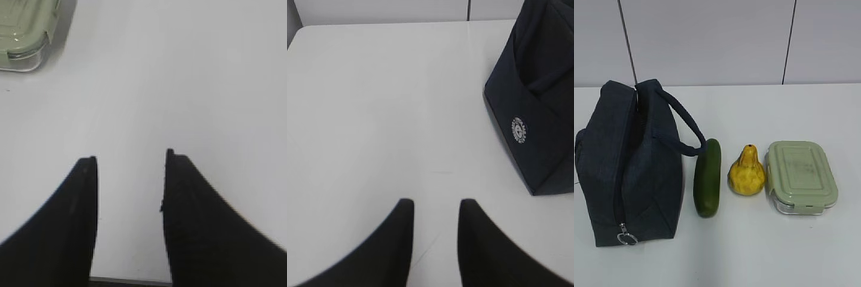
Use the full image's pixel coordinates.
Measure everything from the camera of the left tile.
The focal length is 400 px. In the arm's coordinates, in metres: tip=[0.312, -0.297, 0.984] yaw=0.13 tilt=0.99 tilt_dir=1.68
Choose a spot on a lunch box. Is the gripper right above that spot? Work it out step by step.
Lunch box: at (3, 7)
Where the gripper would land: (118, 285)
Offset right in the image ≈ -0.112 m
Offset up in the image ≈ 0.239 m
Image right, in the arm's axes = (cos(yaw), sin(yaw)) = (cos(0.13), sin(0.13)) = (0.992, 0.130)
Image up, in the arm's axes = (-sin(yaw), cos(yaw)) = (-0.130, 0.992)
Move = offset right * image right + offset up * image up = -0.112 * (0.992, 0.130) + 0.239 * (-0.130, 0.992) = (-0.142, 0.223) m
Goal = tip + move = (0.312, -0.297) + (-0.142, 0.223) = (0.170, -0.074) m
Length of the move = sqrt((-0.142)^2 + 0.223^2) = 0.264 m
Lined up (within 0.02 m)? 0.264 >= 0.02, so no
